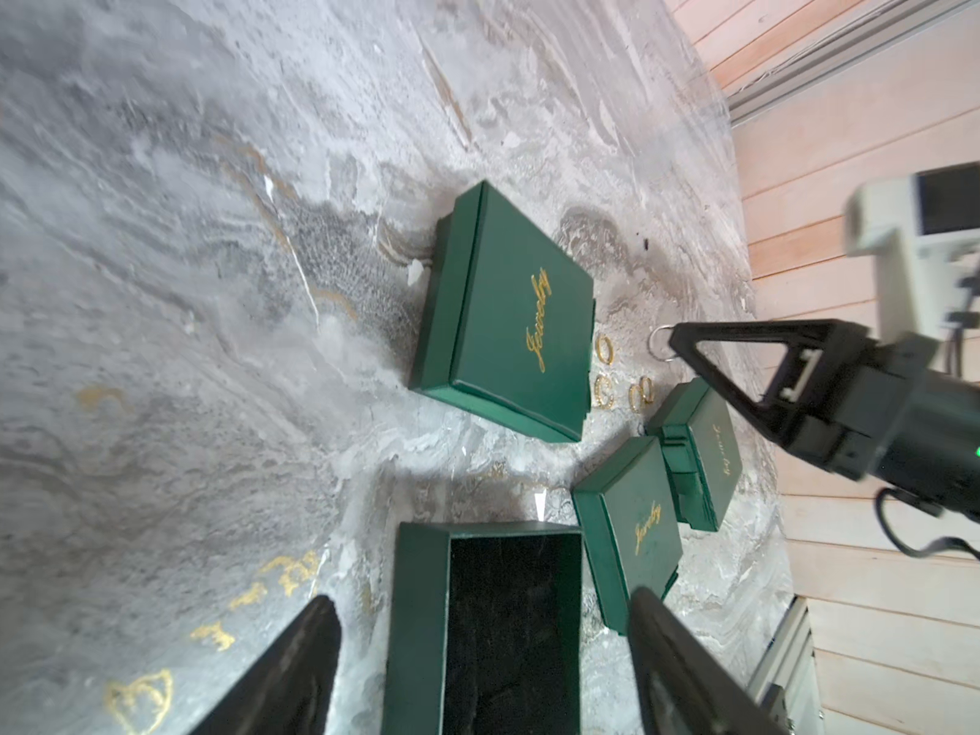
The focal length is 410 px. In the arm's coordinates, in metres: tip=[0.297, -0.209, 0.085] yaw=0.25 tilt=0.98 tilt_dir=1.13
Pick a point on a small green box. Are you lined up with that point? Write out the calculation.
Small green box: at (622, 498)
Where the gripper would land, going straight down: (345, 564)
Error right in the image: about 0.159 m
Error up in the image: about 0.016 m
Image right, in the arm's axes = (cos(yaw), sin(yaw)) = (cos(0.25), sin(0.25)) = (0.969, 0.247)
Image up, in the arm's axes = (-sin(yaw), cos(yaw)) = (-0.247, 0.969)
Move = error right * image right + error up * image up = 0.159 * (0.969, 0.247) + 0.016 * (-0.247, 0.969) = (0.150, 0.055) m
New position = tip + move = (0.297, -0.209) + (0.150, 0.055) = (0.447, -0.154) m
Length of the move = sqrt(0.150^2 + 0.055^2) = 0.160 m
Lined up (within 0.02 m)? 0.160 >= 0.02, so no
